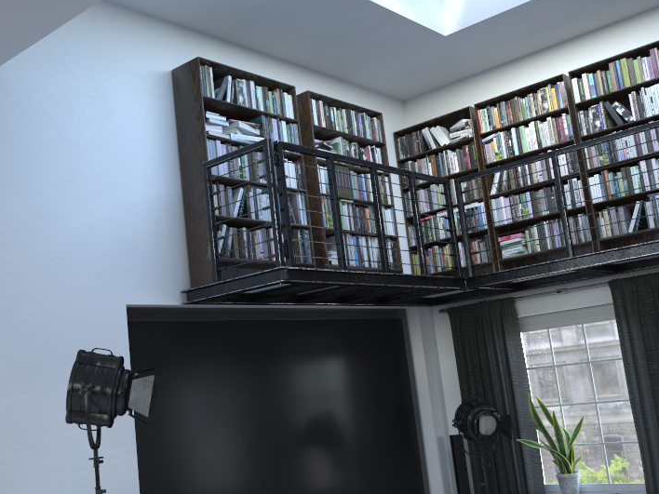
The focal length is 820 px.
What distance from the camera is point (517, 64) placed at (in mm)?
7631

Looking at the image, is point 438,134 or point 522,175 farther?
point 438,134

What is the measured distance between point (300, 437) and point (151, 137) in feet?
8.45

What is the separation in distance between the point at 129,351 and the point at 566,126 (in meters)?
4.07

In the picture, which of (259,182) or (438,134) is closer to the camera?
(259,182)

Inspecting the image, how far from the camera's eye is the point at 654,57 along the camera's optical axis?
659 centimetres

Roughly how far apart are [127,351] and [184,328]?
625 mm

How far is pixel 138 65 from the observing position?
572 centimetres

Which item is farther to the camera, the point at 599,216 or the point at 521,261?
the point at 521,261

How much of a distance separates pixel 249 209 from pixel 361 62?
2.07 meters

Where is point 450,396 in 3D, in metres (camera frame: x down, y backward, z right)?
(1.42, -7.87, 1.14)

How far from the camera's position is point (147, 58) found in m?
5.80

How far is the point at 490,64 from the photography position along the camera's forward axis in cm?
769

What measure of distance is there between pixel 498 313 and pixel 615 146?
1772 mm

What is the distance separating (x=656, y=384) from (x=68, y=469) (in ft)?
14.7

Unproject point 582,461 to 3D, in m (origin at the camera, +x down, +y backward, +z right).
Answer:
(1.85, -7.19, 2.17)

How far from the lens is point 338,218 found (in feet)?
18.4

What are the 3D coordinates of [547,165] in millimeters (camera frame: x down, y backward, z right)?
(-699, -7119, 1859)

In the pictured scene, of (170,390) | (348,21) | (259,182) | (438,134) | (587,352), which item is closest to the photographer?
(170,390)

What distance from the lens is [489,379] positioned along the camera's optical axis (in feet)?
24.6

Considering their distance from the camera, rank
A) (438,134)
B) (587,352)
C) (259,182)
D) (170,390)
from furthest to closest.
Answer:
(438,134)
(587,352)
(259,182)
(170,390)

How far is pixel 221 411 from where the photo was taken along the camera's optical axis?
585 centimetres

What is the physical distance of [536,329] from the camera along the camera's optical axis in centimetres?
750
